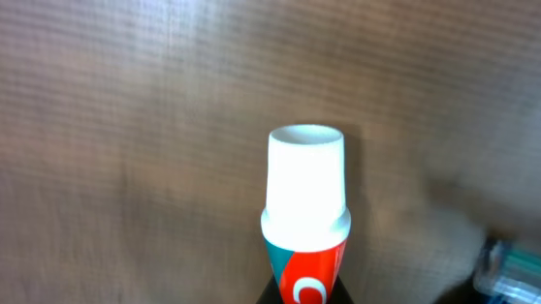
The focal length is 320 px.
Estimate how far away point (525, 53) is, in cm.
7.3
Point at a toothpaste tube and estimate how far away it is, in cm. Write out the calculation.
Location: (304, 217)
Edge pixels: (264, 236), (346, 236)
Apparent size = 346 - 264 = 82 px
Actual size ≈ 1.9 cm
Depth = focal length * actual size / apparent size = 320 * 1.9 / 82 = 7.4 cm
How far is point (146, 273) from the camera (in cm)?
10.4
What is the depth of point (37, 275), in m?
0.106
